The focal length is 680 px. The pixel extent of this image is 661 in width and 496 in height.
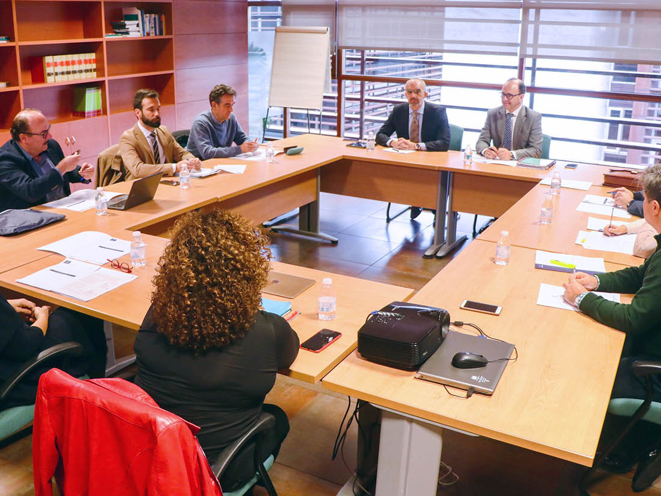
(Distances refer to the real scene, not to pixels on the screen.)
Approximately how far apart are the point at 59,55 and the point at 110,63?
2.16 feet

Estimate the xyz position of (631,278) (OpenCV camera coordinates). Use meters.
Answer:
(1.30, 0.13, 2.93)

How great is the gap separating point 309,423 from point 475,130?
550 centimetres

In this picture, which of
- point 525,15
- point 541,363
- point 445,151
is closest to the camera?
point 541,363

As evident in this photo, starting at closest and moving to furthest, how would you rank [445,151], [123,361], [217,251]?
[217,251], [123,361], [445,151]

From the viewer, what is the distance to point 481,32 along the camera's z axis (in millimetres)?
7452

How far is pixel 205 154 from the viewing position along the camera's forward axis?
5.46m

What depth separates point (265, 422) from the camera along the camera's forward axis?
2116 millimetres

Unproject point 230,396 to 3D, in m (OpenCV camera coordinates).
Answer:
(-0.30, 0.44, 2.02)

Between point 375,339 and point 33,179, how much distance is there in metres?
2.70

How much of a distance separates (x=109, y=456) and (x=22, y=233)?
223 cm

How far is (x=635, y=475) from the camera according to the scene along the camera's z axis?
9.40ft

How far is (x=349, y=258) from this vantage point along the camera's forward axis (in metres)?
5.59

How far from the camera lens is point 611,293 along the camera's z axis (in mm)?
2962

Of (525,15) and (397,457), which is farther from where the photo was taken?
(525,15)

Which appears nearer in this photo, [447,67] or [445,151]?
[445,151]

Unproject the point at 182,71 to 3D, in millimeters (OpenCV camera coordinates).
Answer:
(-1689, -2018, 7752)

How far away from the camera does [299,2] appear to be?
832 cm

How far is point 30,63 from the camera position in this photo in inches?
252

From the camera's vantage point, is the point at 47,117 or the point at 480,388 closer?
the point at 480,388

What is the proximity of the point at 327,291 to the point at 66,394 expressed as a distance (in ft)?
3.98

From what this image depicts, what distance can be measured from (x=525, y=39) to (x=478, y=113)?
0.99 metres

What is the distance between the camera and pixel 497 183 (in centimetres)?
538
